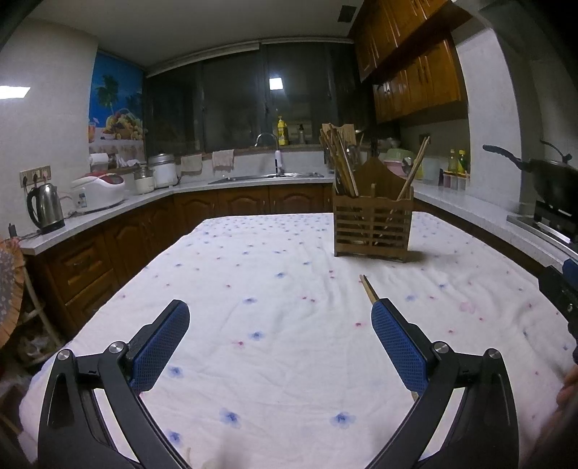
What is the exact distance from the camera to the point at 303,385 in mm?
163

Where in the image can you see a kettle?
(45, 207)

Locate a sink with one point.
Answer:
[267, 176]

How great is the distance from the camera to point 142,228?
3.729 ft

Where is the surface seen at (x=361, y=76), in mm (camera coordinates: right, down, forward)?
(769, -1493, 1564)

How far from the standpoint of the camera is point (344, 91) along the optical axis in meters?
1.76

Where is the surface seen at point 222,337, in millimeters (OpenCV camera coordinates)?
(-62, 112, 224)

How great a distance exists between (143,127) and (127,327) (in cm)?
245.1

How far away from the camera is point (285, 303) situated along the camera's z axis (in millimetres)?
284

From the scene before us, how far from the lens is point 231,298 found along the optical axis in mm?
299

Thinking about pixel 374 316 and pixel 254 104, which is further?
pixel 254 104

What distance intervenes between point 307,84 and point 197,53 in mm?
1239

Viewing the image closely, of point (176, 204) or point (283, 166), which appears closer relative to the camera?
point (176, 204)

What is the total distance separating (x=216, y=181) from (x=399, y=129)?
181.3 centimetres

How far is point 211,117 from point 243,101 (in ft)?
1.17

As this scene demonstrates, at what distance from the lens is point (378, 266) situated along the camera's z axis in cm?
35.8

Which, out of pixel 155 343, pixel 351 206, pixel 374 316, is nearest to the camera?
pixel 155 343

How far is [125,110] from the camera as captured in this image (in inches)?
60.02

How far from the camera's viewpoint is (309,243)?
480 millimetres
